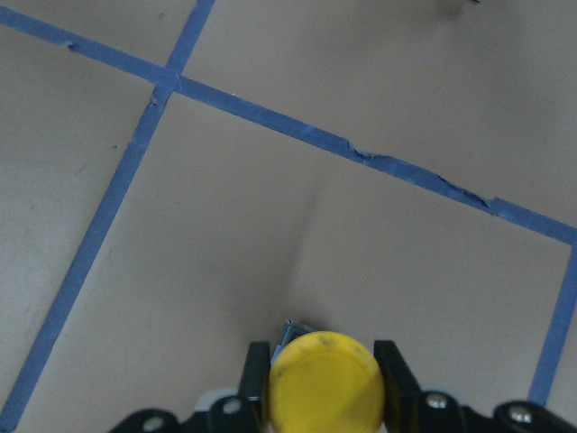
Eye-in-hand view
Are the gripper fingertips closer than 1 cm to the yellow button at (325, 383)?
no
